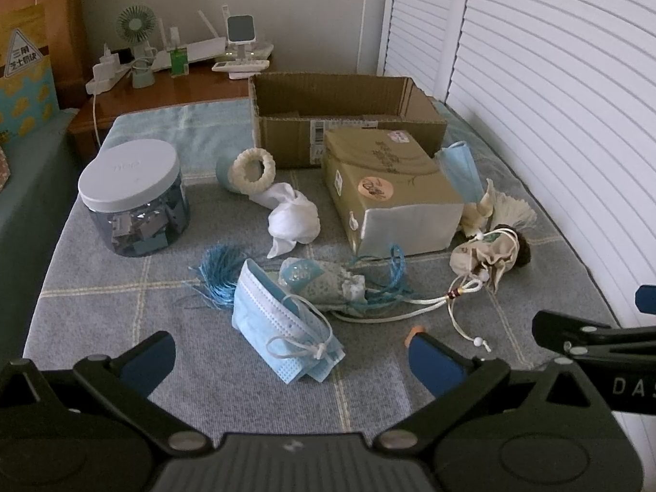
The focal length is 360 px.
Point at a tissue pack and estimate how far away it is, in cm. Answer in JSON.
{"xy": [388, 187], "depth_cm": 28.4}
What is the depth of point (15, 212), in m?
0.49
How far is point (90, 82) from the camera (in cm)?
72.3
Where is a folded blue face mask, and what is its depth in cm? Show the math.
Pixel: (282, 326)
Endpoints: (237, 280), (328, 375)
Size in pixels = sqrt((328 - 237)^2 + (375 - 280)^2) = 132 px
Actual size ≈ 8.9 cm
Distance from the camera = focal length * actual size / size in pixels = 360 * 8.9 / 132 = 24.3 cm
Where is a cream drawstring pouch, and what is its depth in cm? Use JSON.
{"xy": [482, 259], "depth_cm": 24.5}
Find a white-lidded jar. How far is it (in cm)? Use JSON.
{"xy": [133, 196], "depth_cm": 26.6}
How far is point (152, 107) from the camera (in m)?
0.66
